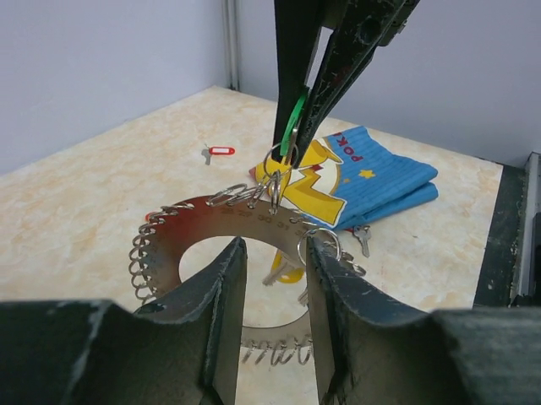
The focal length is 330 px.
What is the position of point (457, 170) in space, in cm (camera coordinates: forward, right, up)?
(58.7, 32.7, 5.9)

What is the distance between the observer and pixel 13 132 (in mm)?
545

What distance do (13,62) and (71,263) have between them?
0.35 m

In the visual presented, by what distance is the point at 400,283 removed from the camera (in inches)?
15.44

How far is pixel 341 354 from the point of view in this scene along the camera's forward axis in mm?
69

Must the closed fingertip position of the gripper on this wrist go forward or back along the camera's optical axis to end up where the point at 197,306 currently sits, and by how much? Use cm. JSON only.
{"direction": "back", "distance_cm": 7.4}

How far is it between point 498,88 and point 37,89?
82.1 centimetres

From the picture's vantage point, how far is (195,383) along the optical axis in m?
0.07

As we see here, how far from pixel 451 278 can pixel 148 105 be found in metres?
0.69

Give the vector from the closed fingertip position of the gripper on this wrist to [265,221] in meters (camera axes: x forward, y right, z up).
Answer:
(0.025, -0.006, 0.009)

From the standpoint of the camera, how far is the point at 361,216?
1.491 feet

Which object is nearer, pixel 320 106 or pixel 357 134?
pixel 320 106

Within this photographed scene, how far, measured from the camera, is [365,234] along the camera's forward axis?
451 millimetres

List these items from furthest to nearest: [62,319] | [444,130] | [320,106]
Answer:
[444,130] > [320,106] > [62,319]

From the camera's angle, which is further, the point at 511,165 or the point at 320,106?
the point at 511,165

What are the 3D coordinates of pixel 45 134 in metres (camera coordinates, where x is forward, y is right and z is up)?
(0.587, -0.413, 0.123)

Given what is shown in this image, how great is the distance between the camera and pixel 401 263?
0.42m

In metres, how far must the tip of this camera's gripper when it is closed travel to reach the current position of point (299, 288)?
0.25

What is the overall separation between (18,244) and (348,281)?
0.49m

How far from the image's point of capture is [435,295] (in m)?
0.38

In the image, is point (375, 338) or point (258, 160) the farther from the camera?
point (258, 160)

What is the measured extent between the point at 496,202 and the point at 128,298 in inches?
22.32

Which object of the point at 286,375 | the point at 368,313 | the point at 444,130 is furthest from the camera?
the point at 444,130

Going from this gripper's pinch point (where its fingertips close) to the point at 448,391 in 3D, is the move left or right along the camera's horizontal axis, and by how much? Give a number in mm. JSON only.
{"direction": "right", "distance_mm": 17}

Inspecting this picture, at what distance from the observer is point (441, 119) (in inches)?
27.14

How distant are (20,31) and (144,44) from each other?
22.4 cm

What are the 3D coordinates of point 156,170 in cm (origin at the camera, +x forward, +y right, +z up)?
(57.1, -20.4, 5.7)
